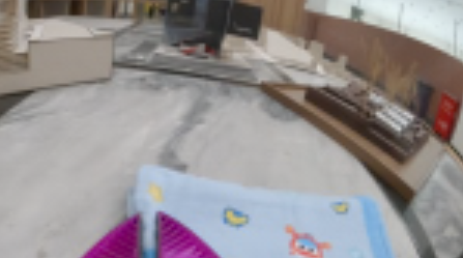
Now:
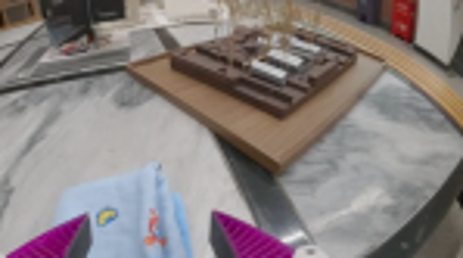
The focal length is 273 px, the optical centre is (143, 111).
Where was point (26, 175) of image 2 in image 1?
[198, 155]
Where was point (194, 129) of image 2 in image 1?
[346, 154]
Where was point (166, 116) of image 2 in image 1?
[319, 138]
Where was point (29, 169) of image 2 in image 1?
[199, 149]
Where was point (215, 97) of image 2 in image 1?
[352, 134]
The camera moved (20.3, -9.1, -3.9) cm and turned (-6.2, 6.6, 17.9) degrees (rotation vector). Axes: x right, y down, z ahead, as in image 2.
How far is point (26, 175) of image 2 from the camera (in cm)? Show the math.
Match in image 1: (198, 155)
Lens distortion: too large to triangulate
Estimated depth ≈ 35.7 cm
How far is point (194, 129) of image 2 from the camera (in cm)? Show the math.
Match in image 1: (346, 154)
Lens distortion: too large to triangulate
Estimated depth ≈ 40.7 cm
